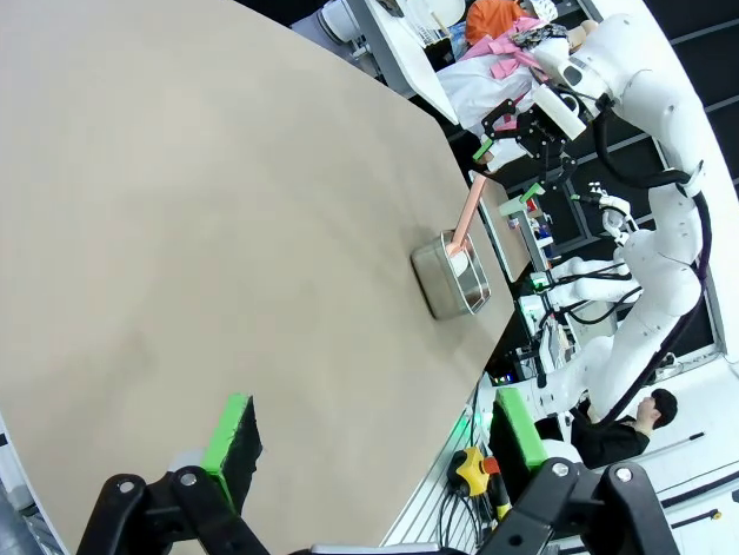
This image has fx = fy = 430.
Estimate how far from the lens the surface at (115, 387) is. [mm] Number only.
193

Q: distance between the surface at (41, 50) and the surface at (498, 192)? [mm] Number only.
2647

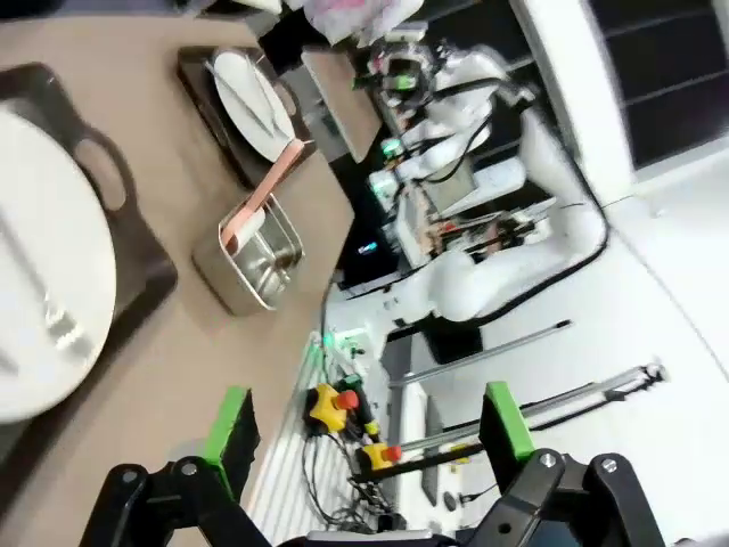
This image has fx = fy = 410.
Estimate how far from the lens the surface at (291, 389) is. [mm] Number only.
557

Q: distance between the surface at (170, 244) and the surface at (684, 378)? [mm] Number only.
3037

